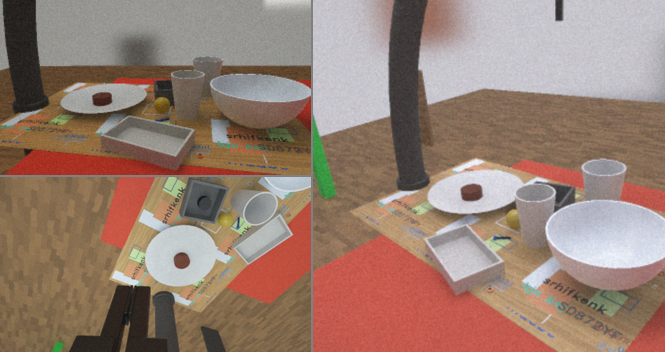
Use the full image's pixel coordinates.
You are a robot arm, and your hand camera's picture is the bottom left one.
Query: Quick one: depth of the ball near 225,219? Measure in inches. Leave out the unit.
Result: 17.6
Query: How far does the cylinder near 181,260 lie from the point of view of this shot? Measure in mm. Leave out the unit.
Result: 532
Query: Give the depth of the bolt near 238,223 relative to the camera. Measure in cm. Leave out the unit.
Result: 48.6
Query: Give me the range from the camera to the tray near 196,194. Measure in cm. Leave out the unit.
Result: 44.2
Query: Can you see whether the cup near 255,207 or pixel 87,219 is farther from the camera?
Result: pixel 87,219
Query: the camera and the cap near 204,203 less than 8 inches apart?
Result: No
